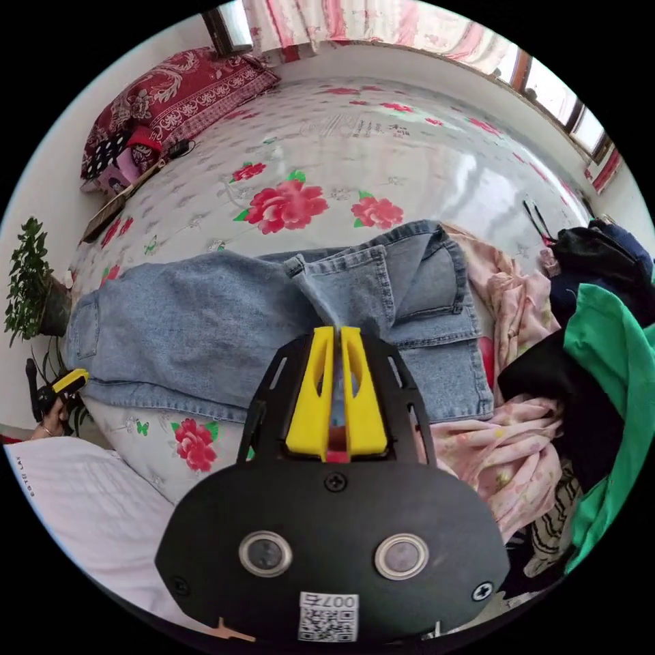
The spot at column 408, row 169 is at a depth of 424 mm.
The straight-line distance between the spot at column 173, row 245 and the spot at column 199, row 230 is 107 mm.
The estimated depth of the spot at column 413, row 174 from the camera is 417 mm.
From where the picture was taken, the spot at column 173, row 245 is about 453 mm away.
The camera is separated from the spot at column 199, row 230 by 450 mm.
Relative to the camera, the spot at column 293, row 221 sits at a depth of 411 mm.
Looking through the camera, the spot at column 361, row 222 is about 391 mm away.
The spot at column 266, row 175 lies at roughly 469 mm from the camera.
